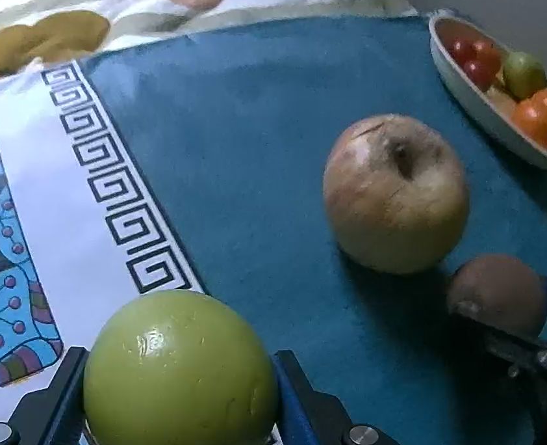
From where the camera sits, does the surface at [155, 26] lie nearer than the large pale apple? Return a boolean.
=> false
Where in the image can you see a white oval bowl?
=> [477, 101]
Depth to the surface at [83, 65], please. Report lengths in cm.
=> roughly 22.3 centimetres
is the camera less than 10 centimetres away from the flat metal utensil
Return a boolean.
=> I can't see the flat metal utensil here.
